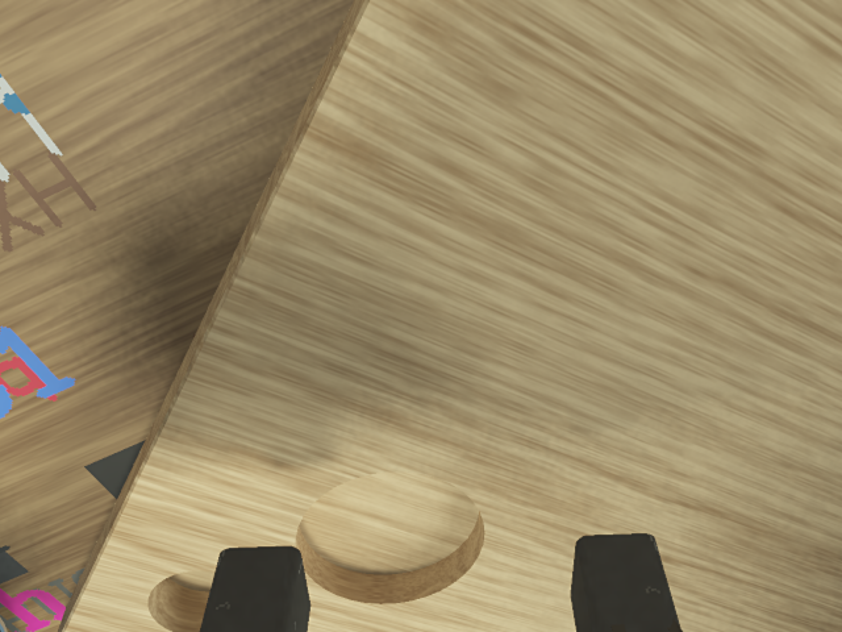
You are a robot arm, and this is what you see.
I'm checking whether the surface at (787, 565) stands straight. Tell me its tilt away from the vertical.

90°.

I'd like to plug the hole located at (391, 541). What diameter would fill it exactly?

1.4 inches.

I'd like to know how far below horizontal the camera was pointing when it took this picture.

57°.

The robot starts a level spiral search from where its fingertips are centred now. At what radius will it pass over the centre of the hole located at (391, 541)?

0.9 inches.

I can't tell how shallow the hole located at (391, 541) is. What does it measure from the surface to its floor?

0.3 inches.

